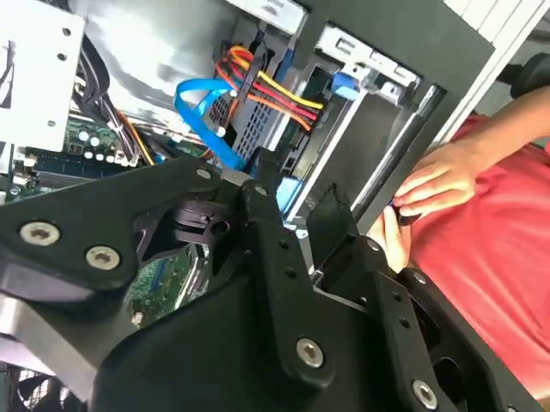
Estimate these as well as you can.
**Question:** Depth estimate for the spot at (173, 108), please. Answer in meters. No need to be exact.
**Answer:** 0.33 meters

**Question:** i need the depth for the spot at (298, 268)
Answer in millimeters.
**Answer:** 83 millimeters

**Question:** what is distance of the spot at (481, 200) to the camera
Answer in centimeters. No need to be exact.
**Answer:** 61 centimeters

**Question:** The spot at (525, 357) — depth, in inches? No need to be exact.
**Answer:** 24 inches

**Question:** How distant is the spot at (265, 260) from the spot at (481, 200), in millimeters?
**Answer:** 648 millimeters

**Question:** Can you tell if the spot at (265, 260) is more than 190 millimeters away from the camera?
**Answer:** No

